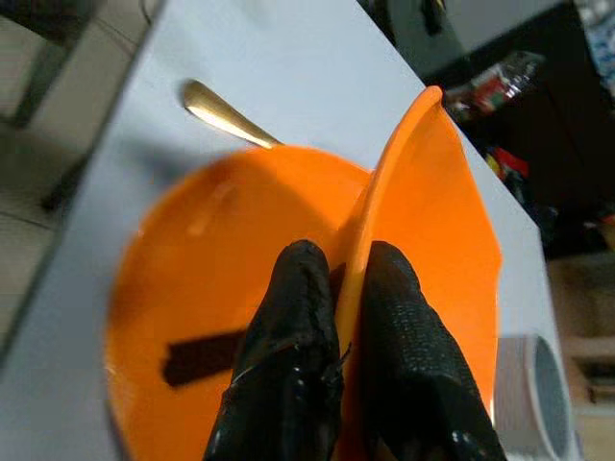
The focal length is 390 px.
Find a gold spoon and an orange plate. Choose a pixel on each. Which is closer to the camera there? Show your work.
Gold spoon: at (202, 101), depth ≈ 21.1 cm
Orange plate: at (218, 213), depth ≈ 18.9 cm
Depths: 18.9 < 21.1
Closer: orange plate
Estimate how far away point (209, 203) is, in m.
0.187
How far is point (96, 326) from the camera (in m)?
0.140
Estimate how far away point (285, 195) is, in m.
0.223
